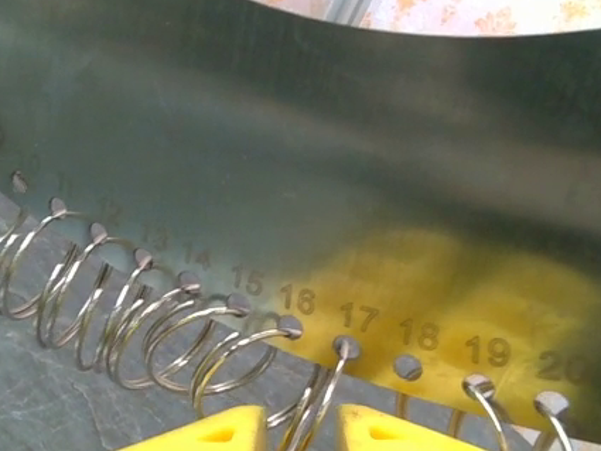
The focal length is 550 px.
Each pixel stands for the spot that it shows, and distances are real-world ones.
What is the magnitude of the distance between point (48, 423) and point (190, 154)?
311 millimetres

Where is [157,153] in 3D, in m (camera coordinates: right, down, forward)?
(-0.023, -0.012, 0.089)

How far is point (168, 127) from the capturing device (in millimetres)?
87

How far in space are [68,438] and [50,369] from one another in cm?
5.7

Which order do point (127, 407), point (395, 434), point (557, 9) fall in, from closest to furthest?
point (395, 434)
point (127, 407)
point (557, 9)

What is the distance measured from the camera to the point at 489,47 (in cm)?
7.5

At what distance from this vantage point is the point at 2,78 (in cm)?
9.6

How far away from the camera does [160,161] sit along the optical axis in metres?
0.090

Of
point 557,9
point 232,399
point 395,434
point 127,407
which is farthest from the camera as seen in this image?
point 557,9

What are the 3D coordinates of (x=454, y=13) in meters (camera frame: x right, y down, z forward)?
(0.193, -0.266, 0.688)

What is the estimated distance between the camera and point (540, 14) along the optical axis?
0.612 metres

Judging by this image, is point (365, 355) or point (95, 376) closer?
point (365, 355)

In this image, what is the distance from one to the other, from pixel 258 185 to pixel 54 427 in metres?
0.314

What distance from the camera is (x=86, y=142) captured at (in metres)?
0.093

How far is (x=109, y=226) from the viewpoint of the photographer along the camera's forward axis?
9.7 centimetres

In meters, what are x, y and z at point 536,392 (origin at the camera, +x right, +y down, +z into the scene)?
(0.036, 0.025, 0.084)

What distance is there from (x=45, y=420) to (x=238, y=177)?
31.5cm

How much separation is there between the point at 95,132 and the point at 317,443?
0.384 m

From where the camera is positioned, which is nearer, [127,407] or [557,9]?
[127,407]

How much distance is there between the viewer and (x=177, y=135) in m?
0.087

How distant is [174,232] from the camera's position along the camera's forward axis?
93mm

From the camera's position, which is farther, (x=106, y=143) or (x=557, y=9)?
(x=557, y=9)

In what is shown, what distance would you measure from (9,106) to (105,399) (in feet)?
1.033
